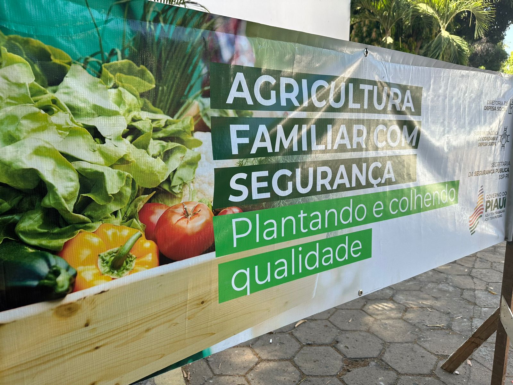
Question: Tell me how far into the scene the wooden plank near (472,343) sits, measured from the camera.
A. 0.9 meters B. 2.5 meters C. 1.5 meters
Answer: B

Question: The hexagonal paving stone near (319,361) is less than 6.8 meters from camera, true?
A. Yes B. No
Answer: A

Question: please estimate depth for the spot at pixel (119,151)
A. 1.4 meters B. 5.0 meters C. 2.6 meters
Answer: A

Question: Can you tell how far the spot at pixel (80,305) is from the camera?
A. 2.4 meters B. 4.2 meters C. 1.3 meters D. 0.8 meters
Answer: C

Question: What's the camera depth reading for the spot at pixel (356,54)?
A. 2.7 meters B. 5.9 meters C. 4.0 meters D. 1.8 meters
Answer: D

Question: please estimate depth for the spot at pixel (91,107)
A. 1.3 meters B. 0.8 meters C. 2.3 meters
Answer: A

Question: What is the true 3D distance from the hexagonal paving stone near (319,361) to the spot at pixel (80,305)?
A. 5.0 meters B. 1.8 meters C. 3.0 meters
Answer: B

